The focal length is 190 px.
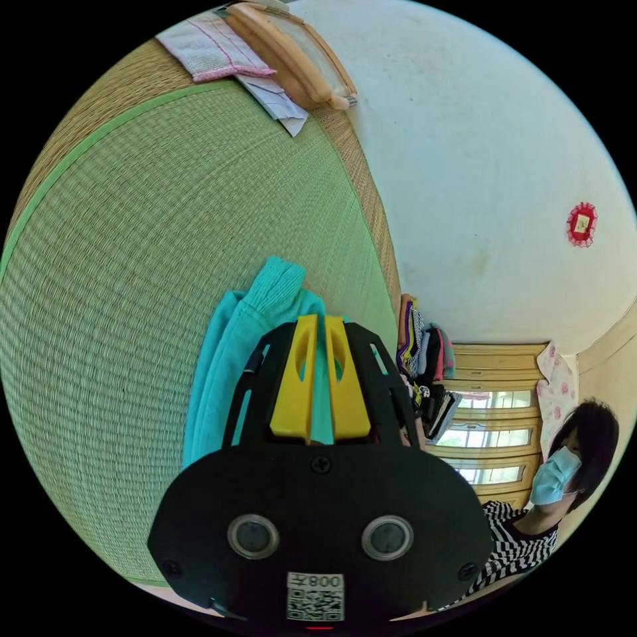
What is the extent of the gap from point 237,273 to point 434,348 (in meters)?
2.201

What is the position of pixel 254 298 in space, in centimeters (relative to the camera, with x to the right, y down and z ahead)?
(-8.8, -3.4, 23.4)

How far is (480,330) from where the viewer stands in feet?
6.104

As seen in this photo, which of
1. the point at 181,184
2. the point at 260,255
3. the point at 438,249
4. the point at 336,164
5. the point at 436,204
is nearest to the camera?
the point at 181,184

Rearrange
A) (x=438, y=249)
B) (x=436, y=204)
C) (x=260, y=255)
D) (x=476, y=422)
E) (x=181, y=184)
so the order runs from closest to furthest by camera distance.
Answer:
(x=181, y=184) → (x=260, y=255) → (x=436, y=204) → (x=438, y=249) → (x=476, y=422)

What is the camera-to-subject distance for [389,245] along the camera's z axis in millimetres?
1134

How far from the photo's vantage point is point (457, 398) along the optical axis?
1656mm

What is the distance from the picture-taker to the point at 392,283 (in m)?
1.221

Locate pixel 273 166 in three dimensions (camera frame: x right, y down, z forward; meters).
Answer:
(-0.089, -0.293, 0.263)

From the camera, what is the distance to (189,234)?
0.167m

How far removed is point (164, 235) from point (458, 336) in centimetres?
287.0

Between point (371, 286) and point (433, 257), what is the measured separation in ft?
2.700

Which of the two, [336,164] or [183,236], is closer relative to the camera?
[183,236]

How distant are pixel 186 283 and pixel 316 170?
43.8 centimetres

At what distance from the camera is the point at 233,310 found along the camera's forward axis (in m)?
0.216

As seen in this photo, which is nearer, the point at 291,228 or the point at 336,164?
the point at 291,228

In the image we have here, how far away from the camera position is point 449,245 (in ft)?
3.425

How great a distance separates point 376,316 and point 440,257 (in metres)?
0.844

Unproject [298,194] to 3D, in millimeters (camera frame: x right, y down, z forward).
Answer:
(-47, -274, 336)

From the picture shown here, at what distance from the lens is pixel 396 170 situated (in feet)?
2.435

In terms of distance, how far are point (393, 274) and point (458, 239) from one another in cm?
53.3

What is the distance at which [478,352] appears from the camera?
6.764 ft
